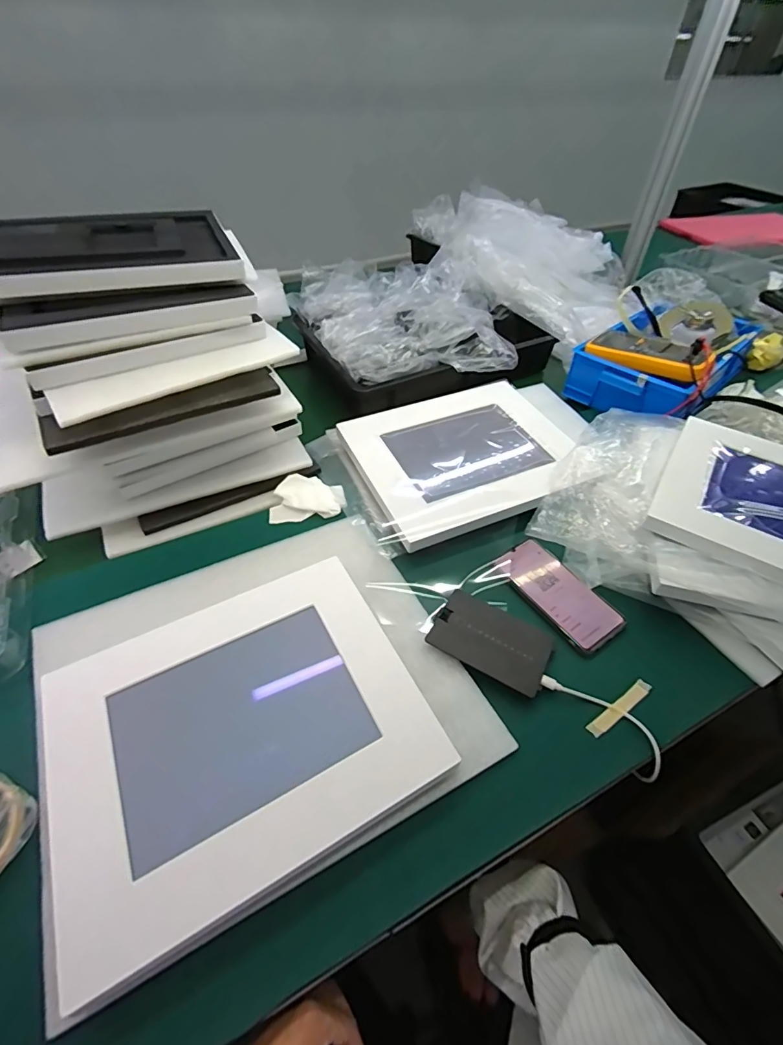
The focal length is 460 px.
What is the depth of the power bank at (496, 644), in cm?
48.0
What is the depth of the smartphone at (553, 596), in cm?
53.1
